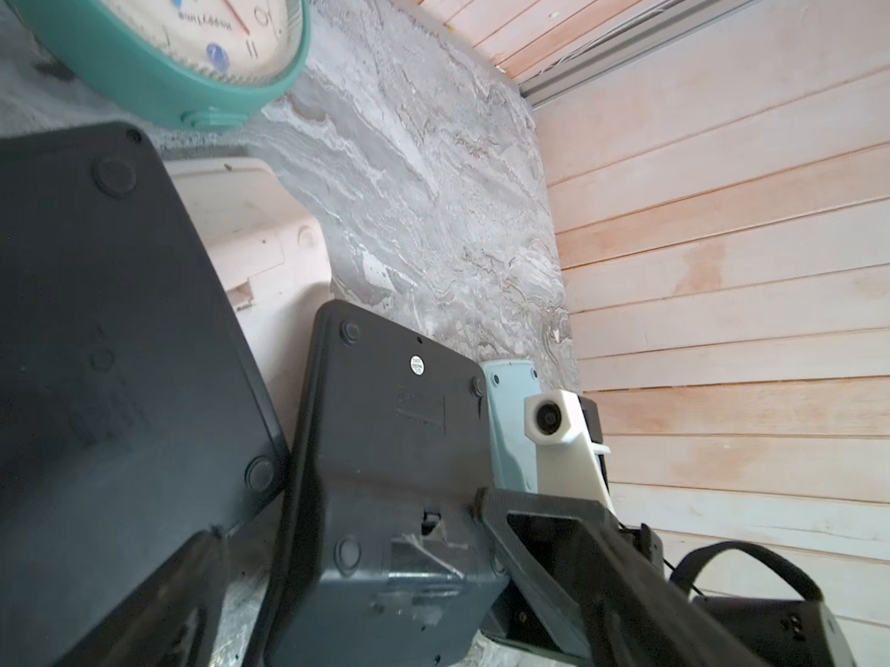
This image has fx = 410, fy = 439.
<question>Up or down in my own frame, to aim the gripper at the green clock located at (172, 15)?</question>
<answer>up</answer>
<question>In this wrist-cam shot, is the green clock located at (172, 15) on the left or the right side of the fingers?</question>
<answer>left</answer>
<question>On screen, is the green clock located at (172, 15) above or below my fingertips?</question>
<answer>above</answer>
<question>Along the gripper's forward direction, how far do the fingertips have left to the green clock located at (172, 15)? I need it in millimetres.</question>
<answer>122</answer>
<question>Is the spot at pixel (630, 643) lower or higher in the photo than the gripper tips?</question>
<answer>lower</answer>
